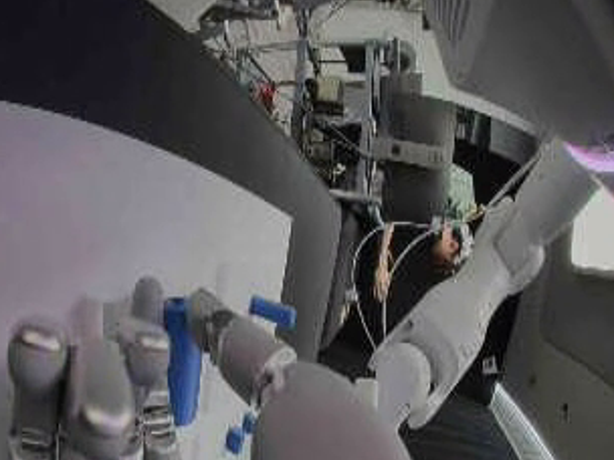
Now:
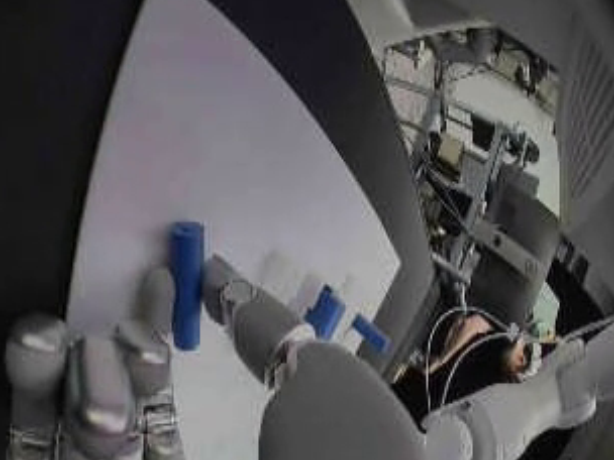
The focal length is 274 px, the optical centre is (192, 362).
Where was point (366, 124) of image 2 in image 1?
[174, 87]
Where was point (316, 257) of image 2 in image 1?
[157, 273]
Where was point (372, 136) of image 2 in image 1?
[190, 98]
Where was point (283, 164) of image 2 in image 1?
[50, 197]
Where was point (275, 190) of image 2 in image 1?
[51, 234]
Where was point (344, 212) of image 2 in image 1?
[179, 203]
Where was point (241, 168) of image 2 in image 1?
out of view
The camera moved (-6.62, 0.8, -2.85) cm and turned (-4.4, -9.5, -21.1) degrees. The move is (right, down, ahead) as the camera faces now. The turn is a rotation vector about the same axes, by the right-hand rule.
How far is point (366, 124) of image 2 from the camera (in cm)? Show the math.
Same point in image 1: (174, 87)
Lens distortion: too large to triangulate
Depth: about 14.3 cm
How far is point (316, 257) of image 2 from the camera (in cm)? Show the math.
Same point in image 1: (157, 273)
Lens distortion: too large to triangulate
Depth: about 18.1 cm
